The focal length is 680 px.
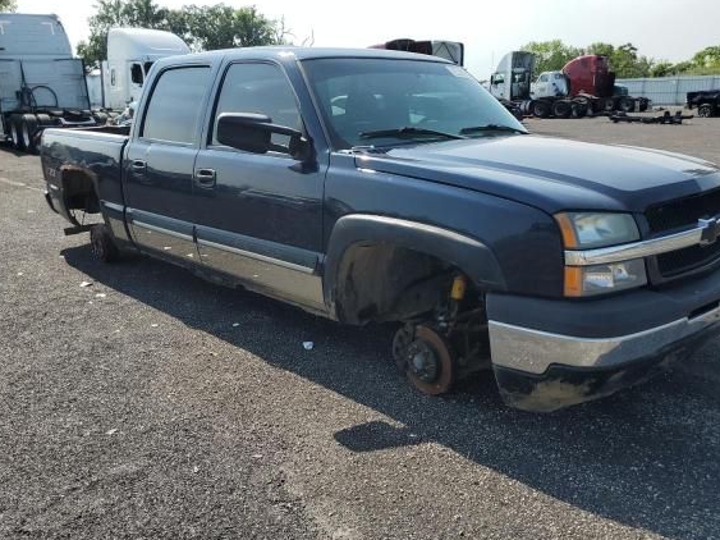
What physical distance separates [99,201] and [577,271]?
14.6 feet

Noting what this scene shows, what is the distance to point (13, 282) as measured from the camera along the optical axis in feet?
19.6

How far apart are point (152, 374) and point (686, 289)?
2912mm

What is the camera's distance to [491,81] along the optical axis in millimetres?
39107

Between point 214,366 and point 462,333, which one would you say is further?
point 214,366

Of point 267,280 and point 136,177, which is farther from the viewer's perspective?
point 136,177

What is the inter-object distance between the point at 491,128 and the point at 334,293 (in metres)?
1.50

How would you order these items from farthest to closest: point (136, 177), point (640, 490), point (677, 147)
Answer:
point (677, 147) → point (136, 177) → point (640, 490)

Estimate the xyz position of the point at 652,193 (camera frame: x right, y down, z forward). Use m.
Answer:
(1.28, -0.33, 2.94)

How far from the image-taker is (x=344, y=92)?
156 inches

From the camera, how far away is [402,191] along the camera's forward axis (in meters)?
3.24

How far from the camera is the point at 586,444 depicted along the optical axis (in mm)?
3145

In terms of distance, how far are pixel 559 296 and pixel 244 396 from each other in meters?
1.81

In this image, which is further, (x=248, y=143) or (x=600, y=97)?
(x=600, y=97)

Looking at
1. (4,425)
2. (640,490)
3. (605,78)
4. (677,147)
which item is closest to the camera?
(640,490)

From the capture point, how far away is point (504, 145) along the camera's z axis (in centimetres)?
372

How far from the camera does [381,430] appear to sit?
3319mm

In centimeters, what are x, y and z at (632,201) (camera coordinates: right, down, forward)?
(116, -29, 287)

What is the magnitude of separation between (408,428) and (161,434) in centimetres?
120

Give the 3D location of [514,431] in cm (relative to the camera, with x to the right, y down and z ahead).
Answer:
(75, 78, 327)

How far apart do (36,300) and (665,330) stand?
15.3 ft

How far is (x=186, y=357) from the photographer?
14.0 feet

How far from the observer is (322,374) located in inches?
156
